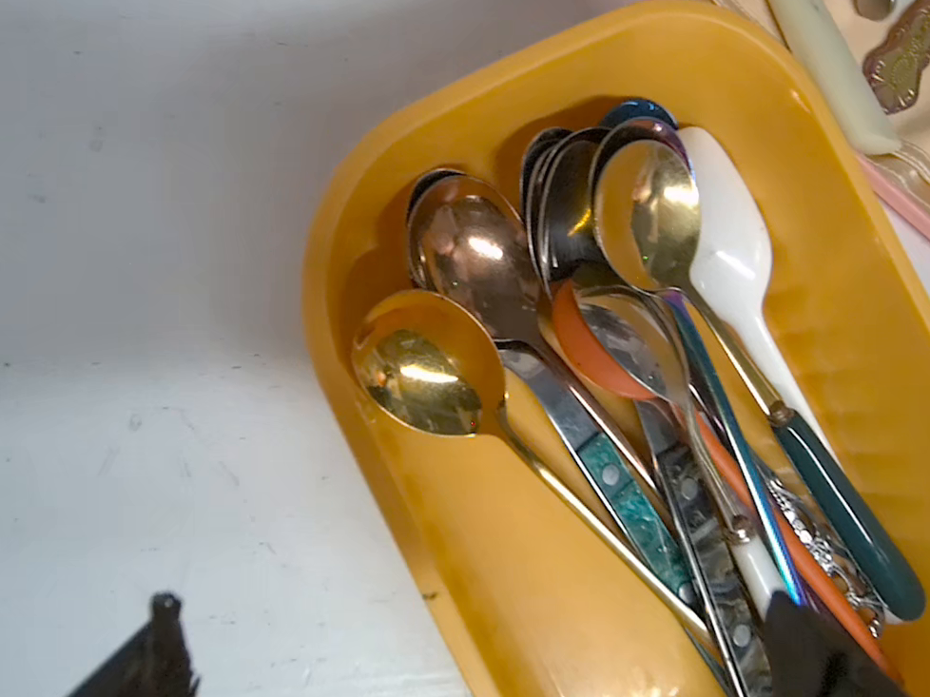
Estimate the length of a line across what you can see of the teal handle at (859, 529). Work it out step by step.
Actual size ≈ 8.3 cm
Edge pixels: (783, 420), (919, 616)
Apparent size = √((919 - 783)² + (616 - 420)²) = 239 px
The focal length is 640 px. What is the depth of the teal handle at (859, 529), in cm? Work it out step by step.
Depth = focal length × actual size / apparent size = 640 × 8.3 / 239 = 22.2 cm
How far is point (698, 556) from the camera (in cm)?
20.6
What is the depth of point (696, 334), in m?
0.213
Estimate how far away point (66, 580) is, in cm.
18.4
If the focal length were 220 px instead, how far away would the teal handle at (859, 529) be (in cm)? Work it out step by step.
Depth = focal length × actual size / apparent size = 220 × 8.3 / 239 = 7.6 cm
